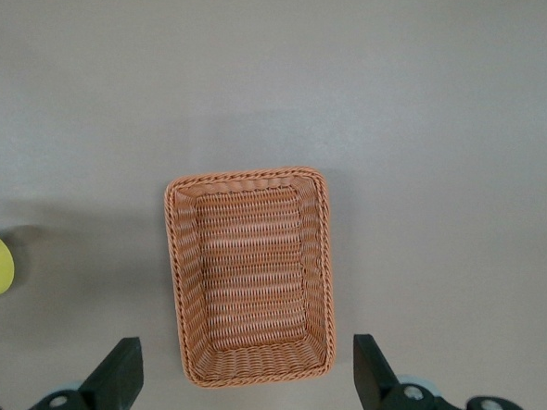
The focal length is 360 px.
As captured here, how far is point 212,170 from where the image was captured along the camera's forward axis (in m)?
0.592

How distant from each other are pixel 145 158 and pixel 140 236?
130 mm

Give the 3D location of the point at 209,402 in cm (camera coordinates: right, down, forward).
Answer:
(-11.5, 35.3, 63.0)

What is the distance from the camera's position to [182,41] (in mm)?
569

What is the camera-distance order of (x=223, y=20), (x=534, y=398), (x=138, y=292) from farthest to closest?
(x=534, y=398) > (x=138, y=292) > (x=223, y=20)

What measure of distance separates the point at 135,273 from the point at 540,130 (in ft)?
2.392

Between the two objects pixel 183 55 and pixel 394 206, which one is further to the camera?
pixel 394 206

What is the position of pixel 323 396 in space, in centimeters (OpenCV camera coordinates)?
(8.9, 34.7, 63.8)

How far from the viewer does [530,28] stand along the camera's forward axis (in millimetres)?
590

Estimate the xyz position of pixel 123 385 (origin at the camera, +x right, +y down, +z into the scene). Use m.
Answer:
(-0.055, 0.066, 0.128)

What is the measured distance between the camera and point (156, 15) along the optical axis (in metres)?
0.564

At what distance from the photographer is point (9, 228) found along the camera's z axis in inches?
23.16

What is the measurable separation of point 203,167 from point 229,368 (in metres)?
0.340

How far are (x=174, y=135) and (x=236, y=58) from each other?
0.158m

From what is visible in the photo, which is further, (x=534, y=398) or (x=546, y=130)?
(x=534, y=398)

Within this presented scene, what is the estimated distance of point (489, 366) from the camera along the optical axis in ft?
2.122

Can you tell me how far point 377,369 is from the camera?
0.387 ft

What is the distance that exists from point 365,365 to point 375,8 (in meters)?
0.598

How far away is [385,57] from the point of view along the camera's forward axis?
23.04 inches

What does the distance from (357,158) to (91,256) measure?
0.476 m

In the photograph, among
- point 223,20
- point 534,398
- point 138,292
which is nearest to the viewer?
point 223,20

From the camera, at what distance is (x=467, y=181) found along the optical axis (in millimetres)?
611
